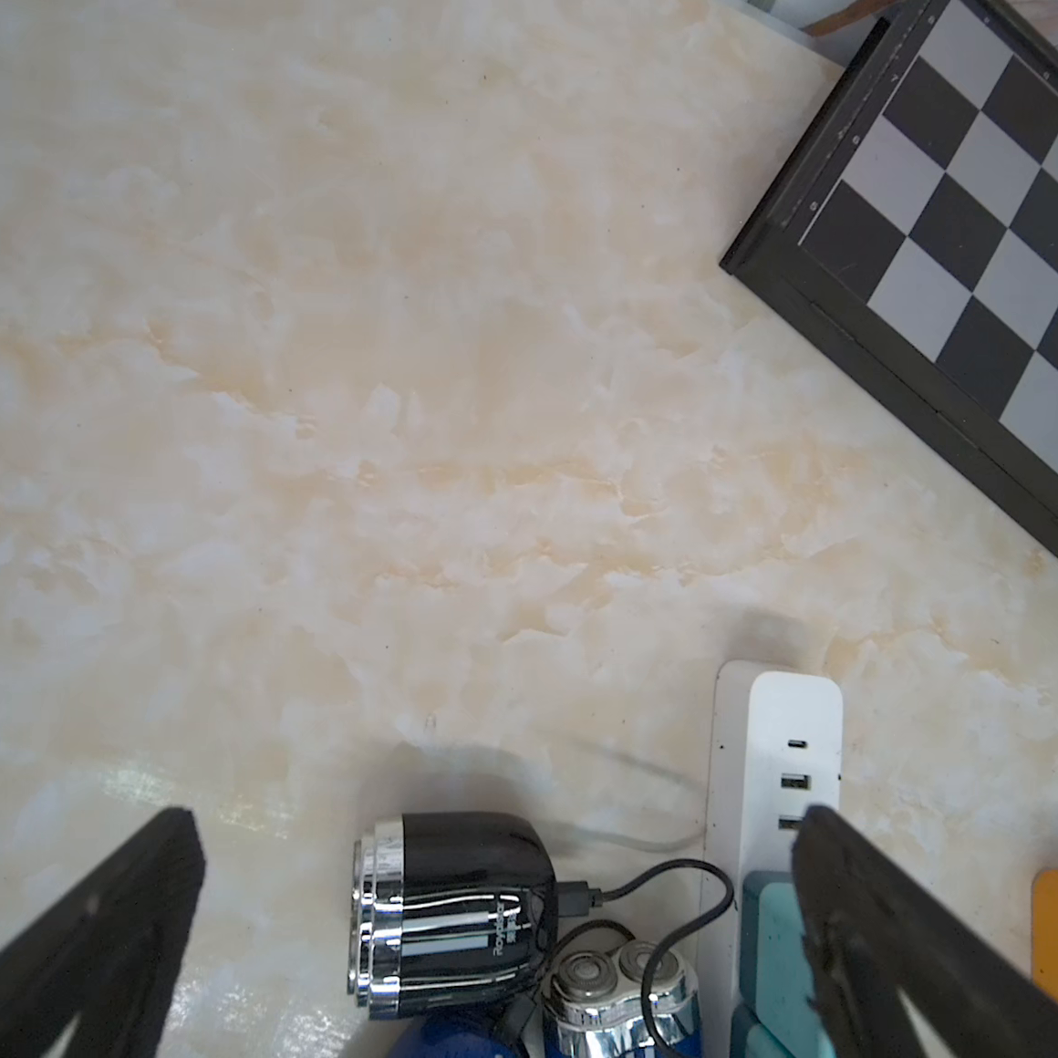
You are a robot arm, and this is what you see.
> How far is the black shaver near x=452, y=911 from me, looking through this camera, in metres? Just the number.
0.197
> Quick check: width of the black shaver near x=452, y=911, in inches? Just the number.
2.6
